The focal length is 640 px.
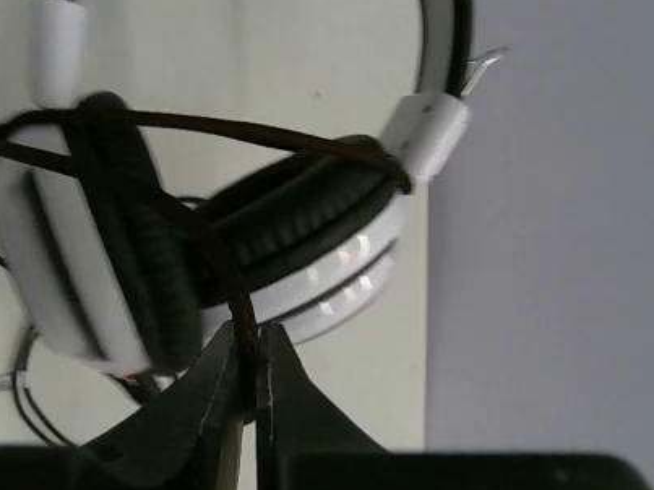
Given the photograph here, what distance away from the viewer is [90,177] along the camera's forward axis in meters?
0.172

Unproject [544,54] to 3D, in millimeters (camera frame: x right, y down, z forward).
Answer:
(189, -166, 572)

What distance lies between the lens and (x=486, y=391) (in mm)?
645

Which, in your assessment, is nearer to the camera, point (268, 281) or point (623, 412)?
point (268, 281)

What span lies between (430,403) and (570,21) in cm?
39.4

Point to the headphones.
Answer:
(231,236)

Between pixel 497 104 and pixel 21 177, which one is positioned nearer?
pixel 21 177

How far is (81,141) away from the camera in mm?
176

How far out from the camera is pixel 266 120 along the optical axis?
479mm

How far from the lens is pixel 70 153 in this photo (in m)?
0.176

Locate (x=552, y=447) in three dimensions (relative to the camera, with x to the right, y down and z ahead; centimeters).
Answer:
(21.2, 19.1, 60.8)

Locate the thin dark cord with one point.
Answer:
(231, 130)

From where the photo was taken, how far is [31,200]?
0.185 metres

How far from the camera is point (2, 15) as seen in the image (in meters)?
0.327

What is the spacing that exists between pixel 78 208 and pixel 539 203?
1.604ft

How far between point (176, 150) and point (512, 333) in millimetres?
374

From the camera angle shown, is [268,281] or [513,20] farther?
[513,20]

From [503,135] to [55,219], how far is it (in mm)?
496

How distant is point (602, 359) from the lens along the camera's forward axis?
57.0 cm
